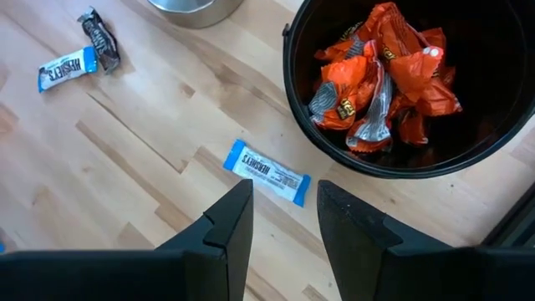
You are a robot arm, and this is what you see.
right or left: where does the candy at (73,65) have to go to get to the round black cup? Right
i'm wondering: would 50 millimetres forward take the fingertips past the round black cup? No
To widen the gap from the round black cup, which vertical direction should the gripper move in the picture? Down
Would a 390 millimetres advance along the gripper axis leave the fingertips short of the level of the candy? No
